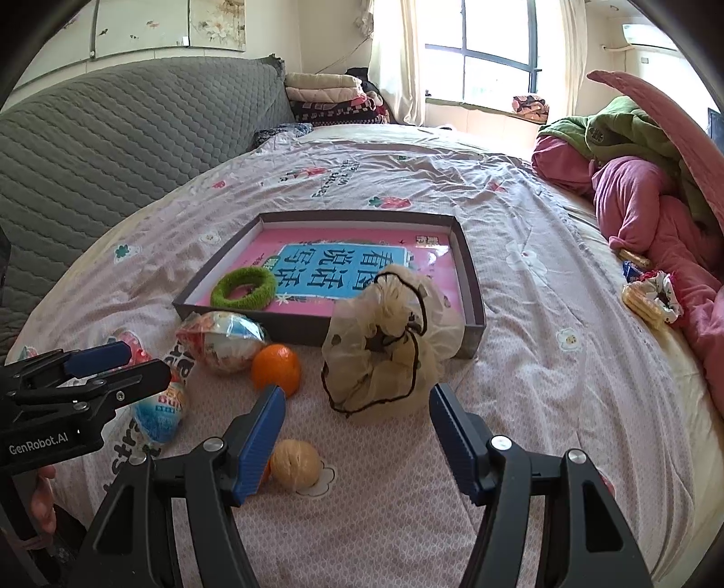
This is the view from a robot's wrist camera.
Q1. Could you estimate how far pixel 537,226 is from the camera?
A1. 41 cm.

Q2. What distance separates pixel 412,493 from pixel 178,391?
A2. 19 cm.

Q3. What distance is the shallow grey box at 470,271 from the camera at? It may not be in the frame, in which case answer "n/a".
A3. 27 cm.

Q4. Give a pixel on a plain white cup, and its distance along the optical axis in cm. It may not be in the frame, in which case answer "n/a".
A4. n/a

